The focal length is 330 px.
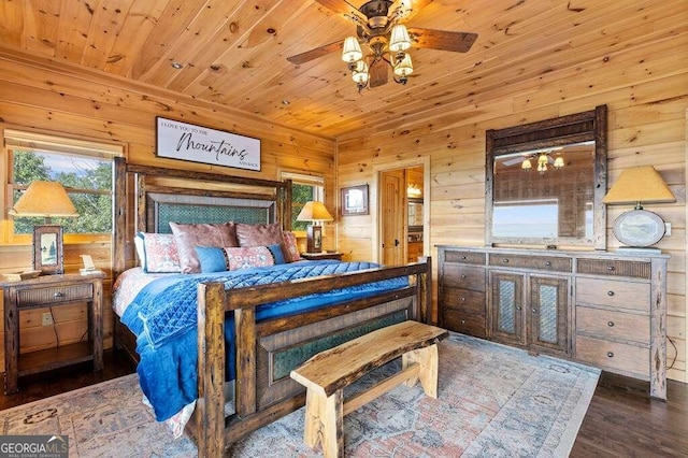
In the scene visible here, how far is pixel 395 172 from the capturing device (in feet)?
17.7

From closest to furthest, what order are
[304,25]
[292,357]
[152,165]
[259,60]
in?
[292,357], [304,25], [259,60], [152,165]

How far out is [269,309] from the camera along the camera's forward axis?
1863mm

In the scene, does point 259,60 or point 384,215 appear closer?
point 259,60

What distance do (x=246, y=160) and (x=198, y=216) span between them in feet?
3.27

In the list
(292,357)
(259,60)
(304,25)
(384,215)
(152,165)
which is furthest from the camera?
(384,215)

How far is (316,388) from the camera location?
153 cm

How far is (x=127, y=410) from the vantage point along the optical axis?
2.13 m

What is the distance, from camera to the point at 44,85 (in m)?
2.90

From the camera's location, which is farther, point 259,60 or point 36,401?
point 259,60

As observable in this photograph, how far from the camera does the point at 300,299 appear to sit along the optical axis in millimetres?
2020

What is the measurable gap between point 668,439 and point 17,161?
17.0 ft

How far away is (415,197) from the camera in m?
6.29

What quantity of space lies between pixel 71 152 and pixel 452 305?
162 inches

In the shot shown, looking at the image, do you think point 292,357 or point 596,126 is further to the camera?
point 596,126

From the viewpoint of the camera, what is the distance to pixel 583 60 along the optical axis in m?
2.99

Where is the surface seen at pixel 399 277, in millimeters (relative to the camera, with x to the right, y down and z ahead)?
(449, 397, 2645)

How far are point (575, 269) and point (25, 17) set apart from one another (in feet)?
15.3

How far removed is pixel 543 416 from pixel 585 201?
203 centimetres

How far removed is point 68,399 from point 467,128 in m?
4.44

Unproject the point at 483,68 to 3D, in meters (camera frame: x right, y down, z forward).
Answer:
(1.32, -1.53, 3.10)

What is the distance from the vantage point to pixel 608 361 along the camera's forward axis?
2.62m

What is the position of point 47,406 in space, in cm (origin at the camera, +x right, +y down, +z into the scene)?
(-196, 118, 216)
